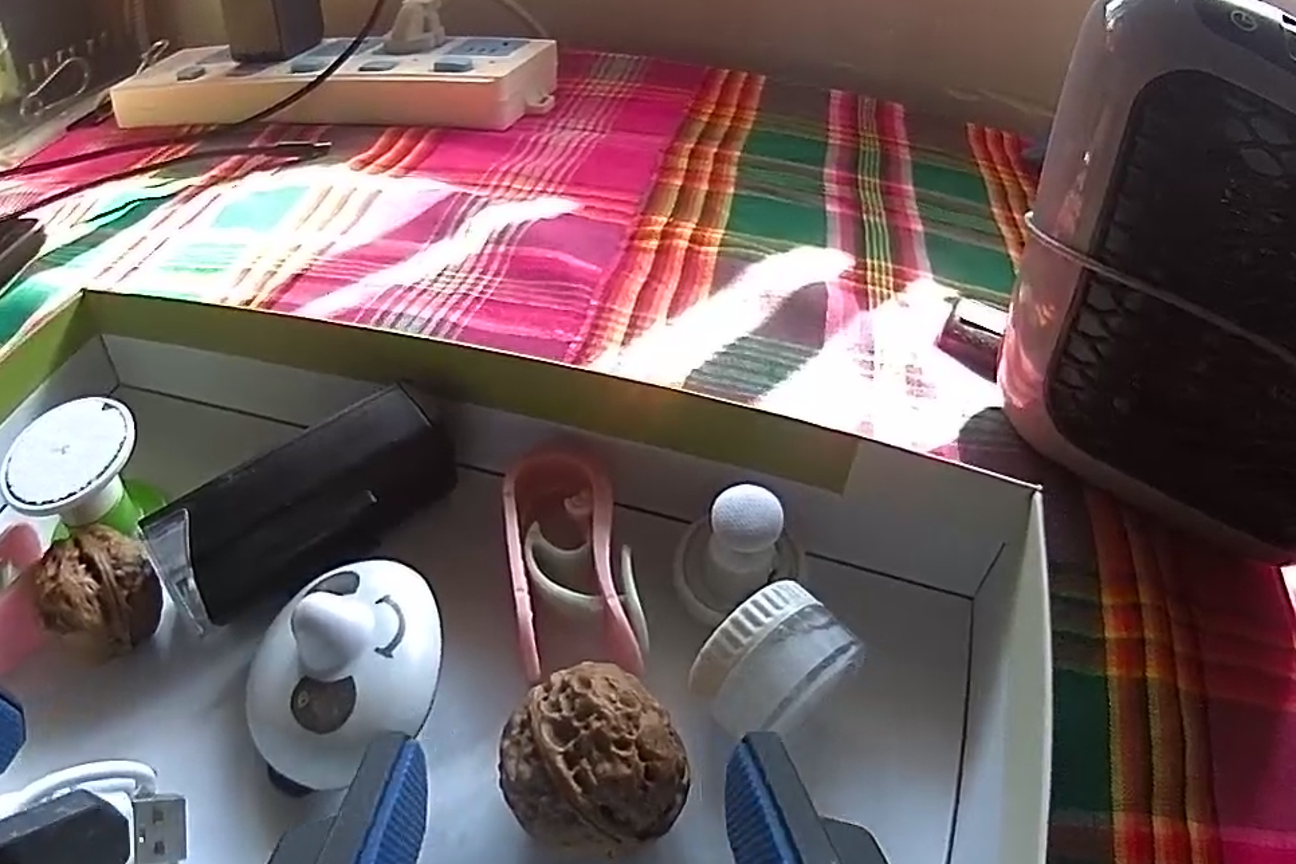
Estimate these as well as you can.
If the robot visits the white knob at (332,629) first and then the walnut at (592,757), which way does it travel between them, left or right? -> Right.
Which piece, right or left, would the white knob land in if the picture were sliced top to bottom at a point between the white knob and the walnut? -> Left.
